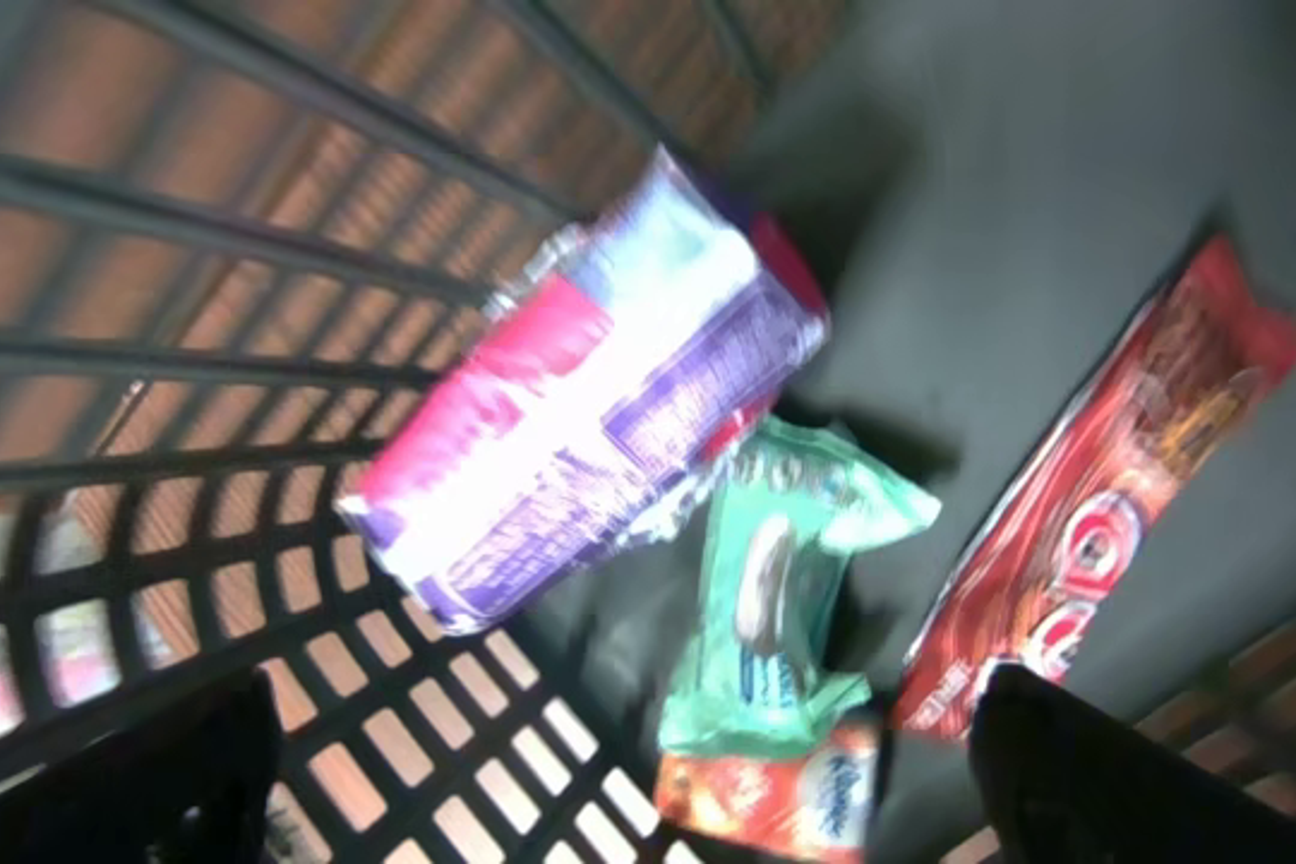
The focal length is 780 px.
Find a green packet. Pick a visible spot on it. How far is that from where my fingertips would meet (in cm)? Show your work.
Where the fingertips would meet: pixel (613, 709), depth: about 9.5 cm
Green packet: pixel (814, 505), depth: about 25.2 cm
Forward = object depth - fingertip depth = 25.2 - 9.5 = 15.7 cm
Right of the fingertips: about 6.3 cm
Down from the fingertips: about -1.0 cm
Total distance = sqrt(forward^2 + right^2 + down^2) = sqrt(15.7^2 + 6.3^2 + (-1.0)^2) = 16.9 cm
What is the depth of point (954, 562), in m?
0.274
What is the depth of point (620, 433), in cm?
18.0
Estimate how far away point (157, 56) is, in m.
0.123
